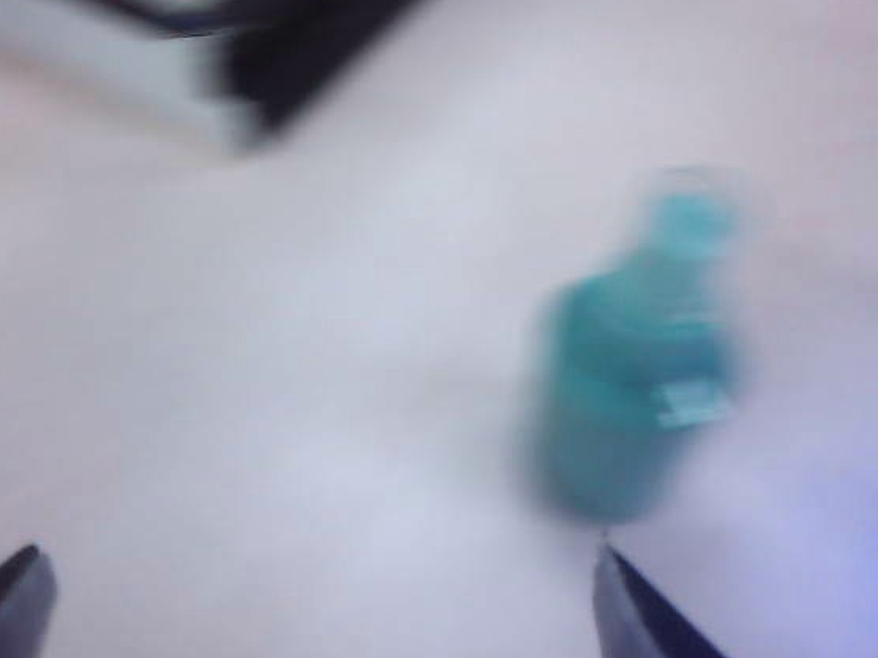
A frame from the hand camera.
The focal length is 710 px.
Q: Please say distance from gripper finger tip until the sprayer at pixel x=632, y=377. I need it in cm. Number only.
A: 9.5
